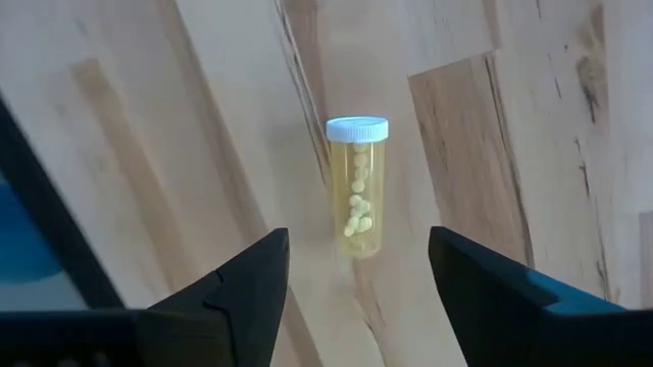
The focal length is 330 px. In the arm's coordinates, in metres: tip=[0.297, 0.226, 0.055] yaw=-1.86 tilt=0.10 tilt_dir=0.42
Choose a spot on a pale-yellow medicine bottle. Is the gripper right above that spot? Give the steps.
Pale-yellow medicine bottle: at (359, 189)
Going straight down, the gripper lands at: (362, 192)
Offset right in the picture ~ -0.002 m
Offset up in the picture ~ 0.002 m
Picture right, in the arm's axes = (cos(yaw), sin(yaw)) = (cos(-1.86), sin(-1.86)) = (-0.285, -0.958)
Picture up, in the arm's axes = (-sin(yaw), cos(yaw)) = (0.958, -0.285)
Move = offset right * picture right + offset up * picture up = -0.002 * (-0.285, -0.958) + 0.002 * (0.958, -0.285) = (0.002, 0.001) m
New position = tip + move = (0.297, 0.226) + (0.002, 0.001) = (0.299, 0.227) m
Distance to move = sqrt(0.002**2 + 0.001**2) = 0.002 m
Lined up (within 0.02 m)? 0.002 < 0.02, so yes
